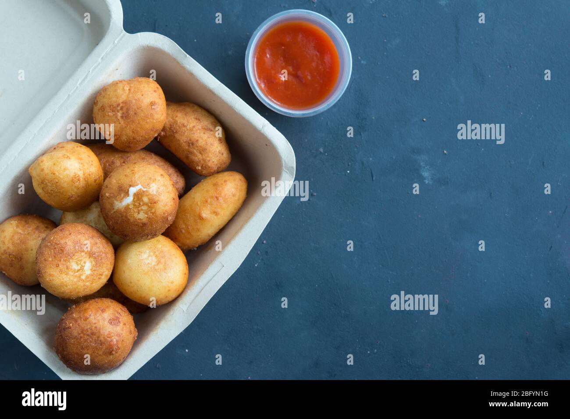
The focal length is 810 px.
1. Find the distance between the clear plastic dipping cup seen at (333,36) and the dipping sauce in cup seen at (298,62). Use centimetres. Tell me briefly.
About 3.0 centimetres.
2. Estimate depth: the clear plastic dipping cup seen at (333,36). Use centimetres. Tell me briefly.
About 52.7 centimetres.
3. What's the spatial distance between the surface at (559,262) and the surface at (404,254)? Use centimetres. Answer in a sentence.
The distance is about 10.7 centimetres.
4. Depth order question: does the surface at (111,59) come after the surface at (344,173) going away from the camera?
No.
